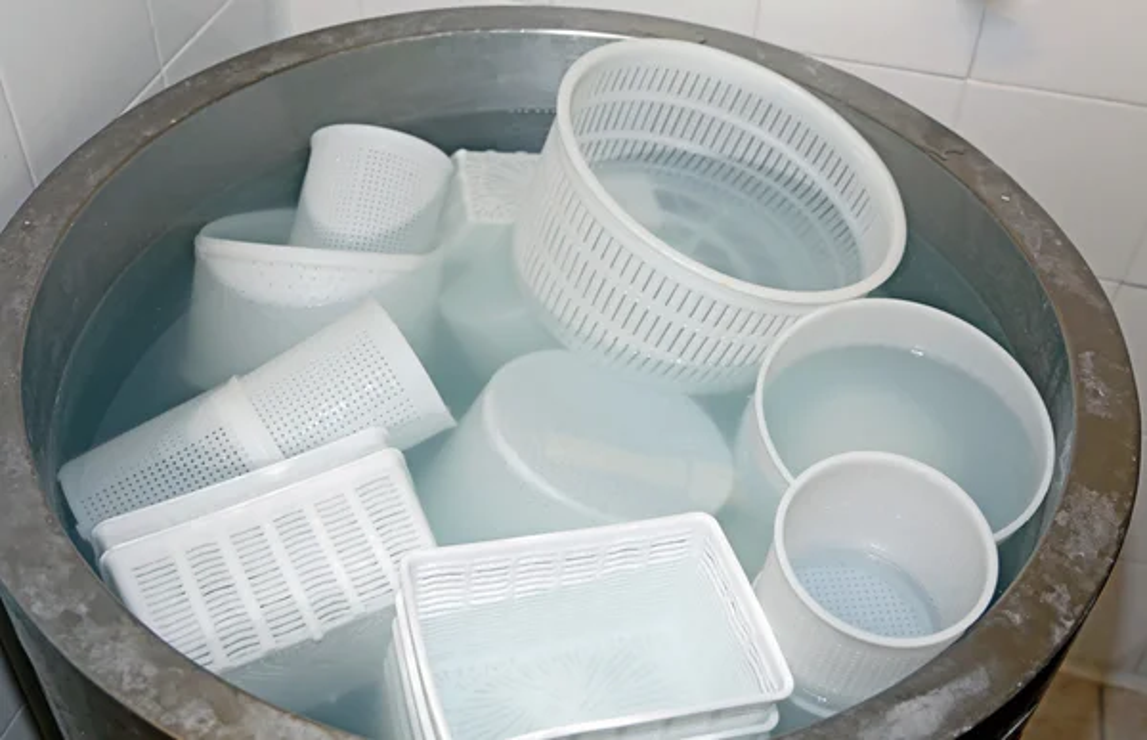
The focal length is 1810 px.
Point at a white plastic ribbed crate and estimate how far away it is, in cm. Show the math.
Pixel: (276, 565)
Edges: (130, 610), (421, 511)
Size in the image = √((421 - 130)² + (610 - 511)²) = 307 px
Real size ≈ 17.0 cm
Distance from the camera = focal length × real size / size in the image = 1810 × 17.0 / 307 = 100.2 cm
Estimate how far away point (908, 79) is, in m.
1.329
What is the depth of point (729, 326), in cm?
108.1
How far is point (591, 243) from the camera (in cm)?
108.4
